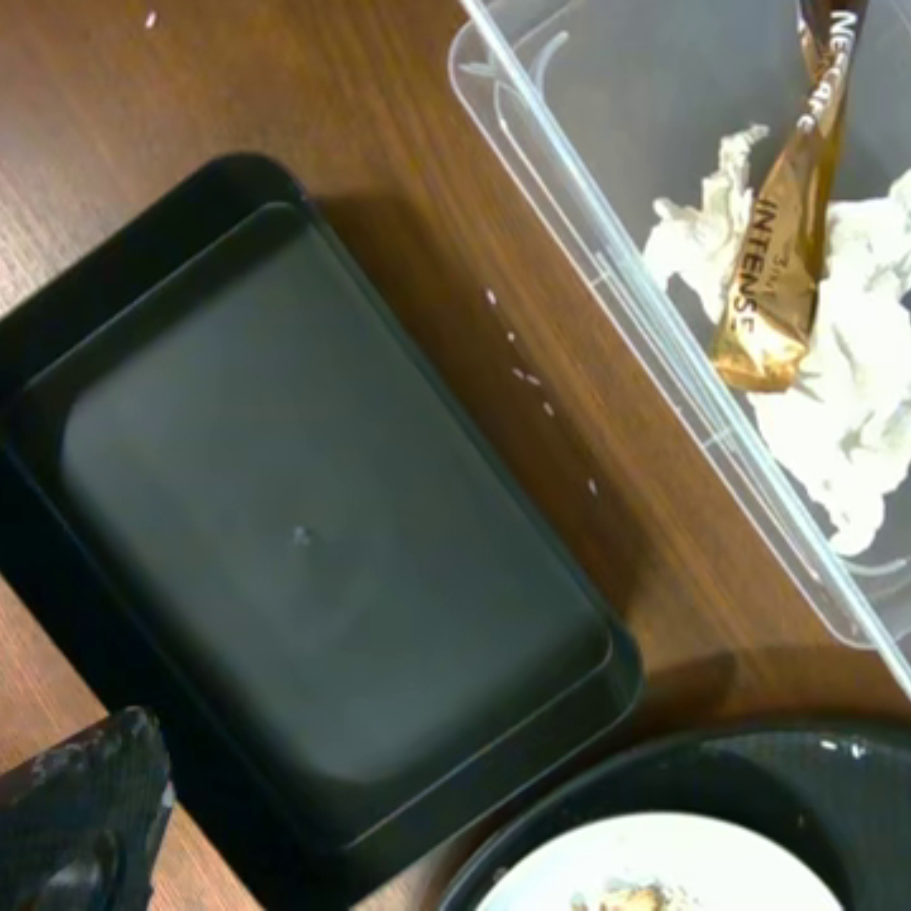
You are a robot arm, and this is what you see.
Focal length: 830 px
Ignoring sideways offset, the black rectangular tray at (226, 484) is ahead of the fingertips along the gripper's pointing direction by 10 in.
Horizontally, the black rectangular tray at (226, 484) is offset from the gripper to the left.
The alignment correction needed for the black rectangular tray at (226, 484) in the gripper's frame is 6 in to the left and 4 in down.
